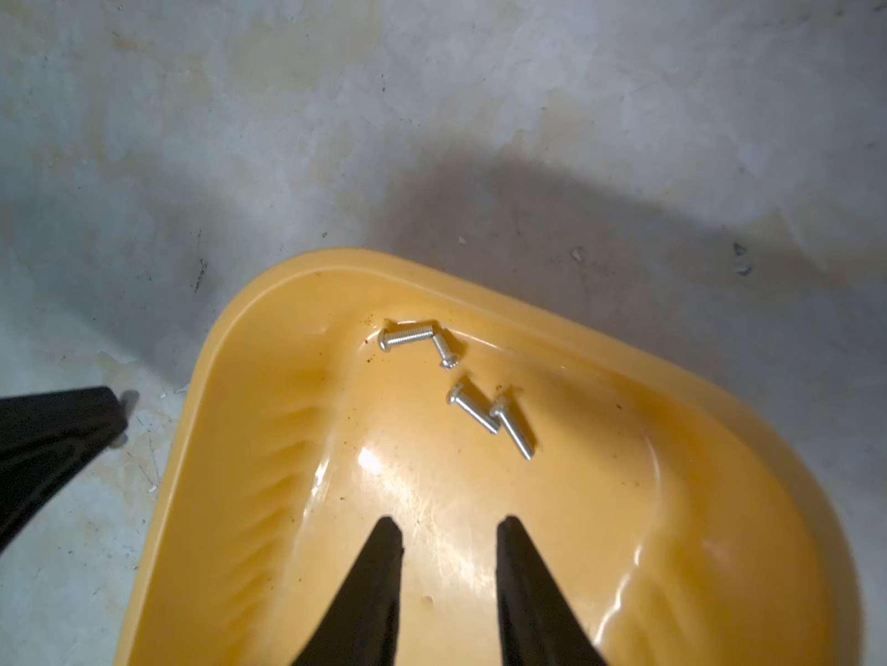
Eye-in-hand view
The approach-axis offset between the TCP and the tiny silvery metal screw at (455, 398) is 6.0 cm.
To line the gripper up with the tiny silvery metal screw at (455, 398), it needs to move 0.7 cm to the right.
